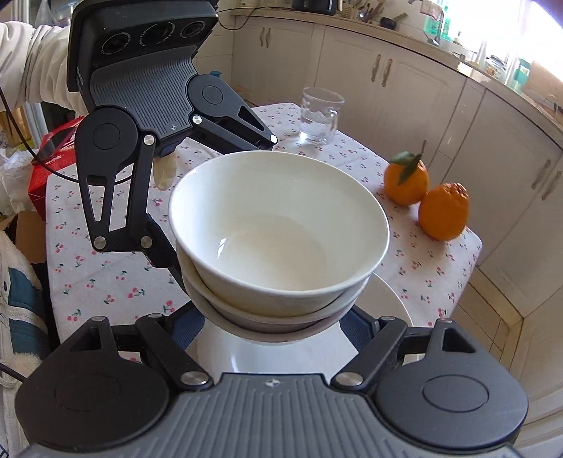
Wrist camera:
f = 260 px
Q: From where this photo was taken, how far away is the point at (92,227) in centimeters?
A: 11.6
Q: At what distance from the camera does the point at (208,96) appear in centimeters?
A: 17.0
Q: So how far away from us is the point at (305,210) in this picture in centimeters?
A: 15.6
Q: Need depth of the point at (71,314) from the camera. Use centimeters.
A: 21.4
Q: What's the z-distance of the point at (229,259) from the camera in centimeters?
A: 13.8
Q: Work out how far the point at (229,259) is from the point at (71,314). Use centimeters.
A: 21.9
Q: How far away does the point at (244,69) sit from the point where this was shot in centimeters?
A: 163.9
